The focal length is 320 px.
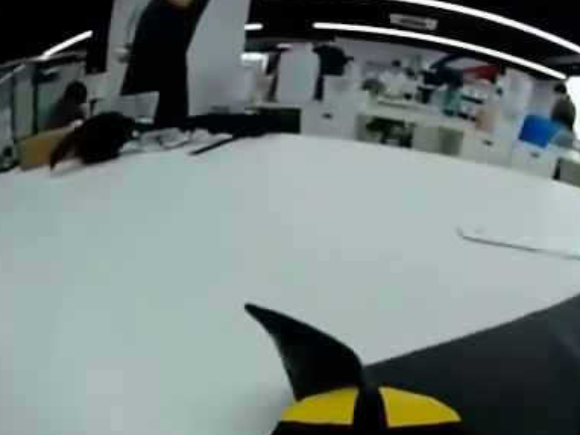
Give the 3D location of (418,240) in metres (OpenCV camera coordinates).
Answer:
(0.165, 0.028, 0.392)

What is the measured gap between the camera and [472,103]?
448.2 cm

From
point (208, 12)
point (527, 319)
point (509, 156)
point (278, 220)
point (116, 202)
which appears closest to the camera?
point (527, 319)

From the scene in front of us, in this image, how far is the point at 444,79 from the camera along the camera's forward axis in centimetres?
491.0

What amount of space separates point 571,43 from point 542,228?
5348 millimetres

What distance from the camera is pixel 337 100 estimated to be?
224.8 cm

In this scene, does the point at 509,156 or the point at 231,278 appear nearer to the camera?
the point at 231,278

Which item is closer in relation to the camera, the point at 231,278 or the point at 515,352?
the point at 515,352

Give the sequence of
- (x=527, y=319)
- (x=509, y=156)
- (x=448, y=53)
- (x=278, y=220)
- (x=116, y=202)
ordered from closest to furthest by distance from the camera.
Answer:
(x=527, y=319) → (x=278, y=220) → (x=116, y=202) → (x=509, y=156) → (x=448, y=53)

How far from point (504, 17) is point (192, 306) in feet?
17.672

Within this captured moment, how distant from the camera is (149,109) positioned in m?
1.187

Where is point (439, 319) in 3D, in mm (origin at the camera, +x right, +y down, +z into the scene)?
(131, 90, 253)

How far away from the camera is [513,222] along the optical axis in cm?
45.3

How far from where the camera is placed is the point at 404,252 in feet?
1.194

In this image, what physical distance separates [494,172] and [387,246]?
25.30 inches

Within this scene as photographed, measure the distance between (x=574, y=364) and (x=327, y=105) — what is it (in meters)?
2.313

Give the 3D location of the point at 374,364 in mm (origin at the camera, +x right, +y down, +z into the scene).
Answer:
(58, 107, 211)

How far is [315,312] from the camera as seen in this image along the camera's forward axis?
274 mm

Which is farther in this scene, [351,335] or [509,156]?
[509,156]

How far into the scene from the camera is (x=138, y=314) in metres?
0.268

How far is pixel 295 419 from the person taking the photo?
83 millimetres

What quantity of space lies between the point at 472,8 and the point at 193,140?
4810mm

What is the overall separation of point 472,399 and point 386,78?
5679 mm
